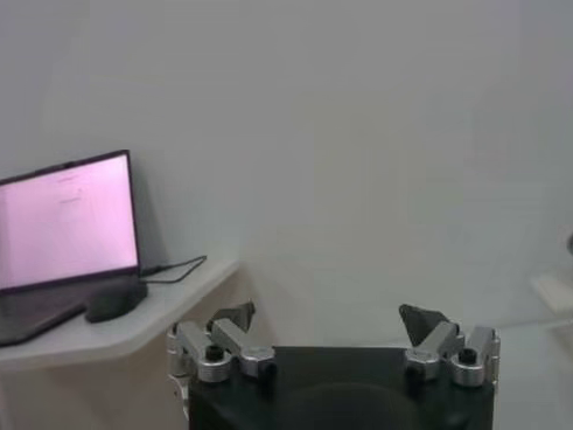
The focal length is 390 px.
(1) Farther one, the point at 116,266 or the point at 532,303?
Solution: the point at 116,266
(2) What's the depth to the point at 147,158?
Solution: approx. 78.0 cm
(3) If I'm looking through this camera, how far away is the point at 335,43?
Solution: approx. 65.8 cm
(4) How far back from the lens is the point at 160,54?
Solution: approx. 74.3 cm
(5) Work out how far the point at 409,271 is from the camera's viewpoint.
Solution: approx. 67.6 cm
